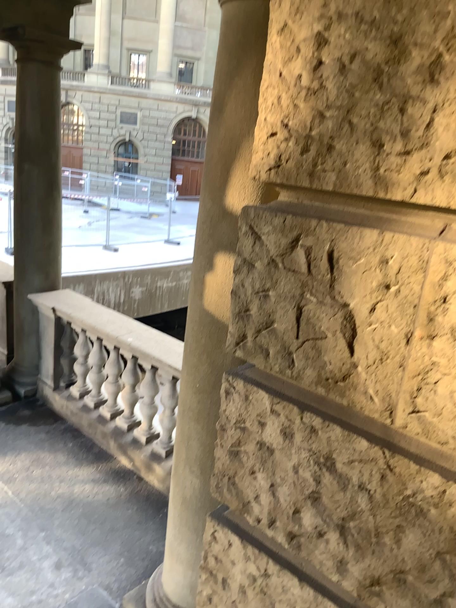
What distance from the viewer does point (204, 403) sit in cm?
218

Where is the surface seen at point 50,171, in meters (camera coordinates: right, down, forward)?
(-1.53, -1.09, 4.37)

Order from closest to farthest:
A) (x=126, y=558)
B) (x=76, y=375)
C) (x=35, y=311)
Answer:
1. (x=126, y=558)
2. (x=76, y=375)
3. (x=35, y=311)

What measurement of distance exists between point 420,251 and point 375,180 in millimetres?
194

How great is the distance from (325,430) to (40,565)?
2.34 metres

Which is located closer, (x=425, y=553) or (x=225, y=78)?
(x=425, y=553)

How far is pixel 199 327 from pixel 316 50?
1.21 meters

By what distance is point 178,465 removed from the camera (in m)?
2.34

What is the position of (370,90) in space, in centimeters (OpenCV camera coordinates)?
(32, -46, 112)

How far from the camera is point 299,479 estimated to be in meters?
1.40

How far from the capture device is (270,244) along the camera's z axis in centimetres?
135

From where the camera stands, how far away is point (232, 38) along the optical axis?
1799 millimetres

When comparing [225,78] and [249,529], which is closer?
[249,529]

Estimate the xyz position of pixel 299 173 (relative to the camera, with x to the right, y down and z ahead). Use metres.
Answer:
(0.18, -0.31, 1.27)

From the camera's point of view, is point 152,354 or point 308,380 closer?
point 308,380

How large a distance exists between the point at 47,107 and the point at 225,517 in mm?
3758

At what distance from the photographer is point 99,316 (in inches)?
162

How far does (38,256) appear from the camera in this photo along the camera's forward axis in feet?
15.0

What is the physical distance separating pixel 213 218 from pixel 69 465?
2624 mm

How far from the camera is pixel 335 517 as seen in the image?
4.40 ft

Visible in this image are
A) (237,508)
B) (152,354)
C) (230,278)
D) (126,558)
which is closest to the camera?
(237,508)

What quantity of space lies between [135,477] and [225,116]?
9.09ft

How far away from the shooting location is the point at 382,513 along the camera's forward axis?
4.08 ft
